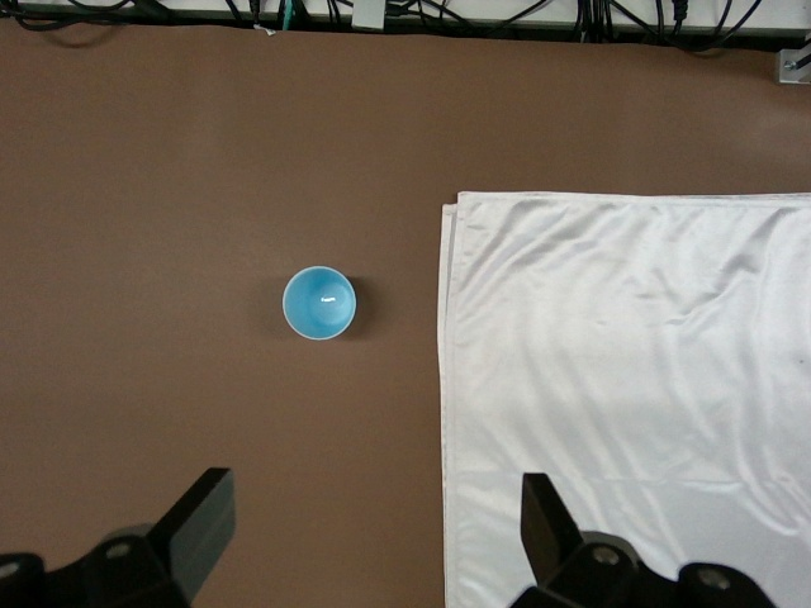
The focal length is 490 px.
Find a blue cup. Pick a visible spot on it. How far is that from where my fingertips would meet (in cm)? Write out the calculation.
Where the fingertips would meet: pixel (378, 495), depth ~ 16.4 cm
Blue cup: pixel (319, 304), depth ~ 58.5 cm
Ahead = object depth - fingertip depth = 58.5 - 16.4 = 42.1 cm
Right of the fingertips ~ -9.6 cm
Down from the fingertips ~ -6.8 cm
Distance = sqrt(ahead**2 + right**2 + down**2) = sqrt(42.1**2 + (-9.6)**2 + (-6.8)**2) = 43.7 cm
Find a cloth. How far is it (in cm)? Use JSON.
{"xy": [626, 335], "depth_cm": 59.4}
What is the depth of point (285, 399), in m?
0.59
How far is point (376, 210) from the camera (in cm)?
59.5
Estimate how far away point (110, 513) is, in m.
0.59
